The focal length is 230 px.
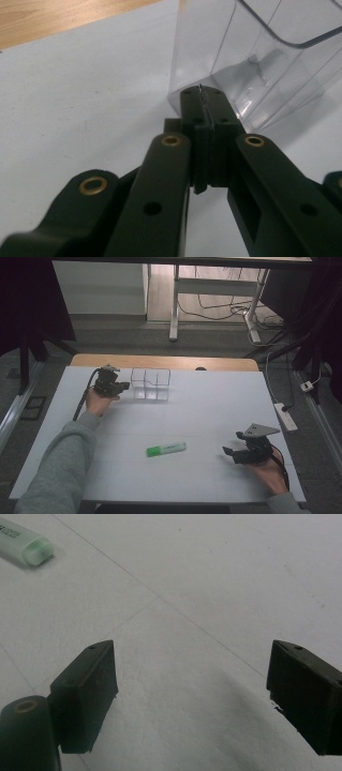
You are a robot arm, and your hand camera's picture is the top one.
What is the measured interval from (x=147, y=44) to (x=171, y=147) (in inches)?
5.76

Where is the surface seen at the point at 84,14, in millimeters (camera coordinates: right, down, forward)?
(-82, -109, 224)

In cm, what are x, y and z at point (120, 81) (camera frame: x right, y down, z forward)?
(-3.8, -3.5, 17.8)

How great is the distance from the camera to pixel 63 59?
18.2 cm

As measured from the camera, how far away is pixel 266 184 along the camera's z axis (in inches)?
2.34

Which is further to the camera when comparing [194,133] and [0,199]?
[0,199]

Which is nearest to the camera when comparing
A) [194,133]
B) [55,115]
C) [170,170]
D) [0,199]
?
[170,170]

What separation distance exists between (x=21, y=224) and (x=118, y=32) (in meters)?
0.158

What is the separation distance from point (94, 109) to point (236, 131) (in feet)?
0.364

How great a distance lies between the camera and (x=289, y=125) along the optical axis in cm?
17.1

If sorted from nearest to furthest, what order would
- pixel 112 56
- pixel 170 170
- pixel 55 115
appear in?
1. pixel 170 170
2. pixel 55 115
3. pixel 112 56

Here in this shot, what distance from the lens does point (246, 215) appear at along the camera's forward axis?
75 millimetres

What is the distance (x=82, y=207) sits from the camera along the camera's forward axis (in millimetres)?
58

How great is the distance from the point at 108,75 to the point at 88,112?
3.6 centimetres

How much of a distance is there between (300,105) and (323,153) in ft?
0.136

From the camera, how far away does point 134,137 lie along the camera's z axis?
157mm

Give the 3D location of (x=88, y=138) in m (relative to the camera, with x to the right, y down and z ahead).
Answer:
(-0.054, 0.007, 0.153)

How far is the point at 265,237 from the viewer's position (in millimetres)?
60

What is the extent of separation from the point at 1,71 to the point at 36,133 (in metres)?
0.060

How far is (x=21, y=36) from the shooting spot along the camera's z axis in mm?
205

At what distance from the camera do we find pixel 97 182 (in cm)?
6.7

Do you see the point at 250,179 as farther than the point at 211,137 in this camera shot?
No

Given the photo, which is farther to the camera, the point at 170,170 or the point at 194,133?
the point at 194,133
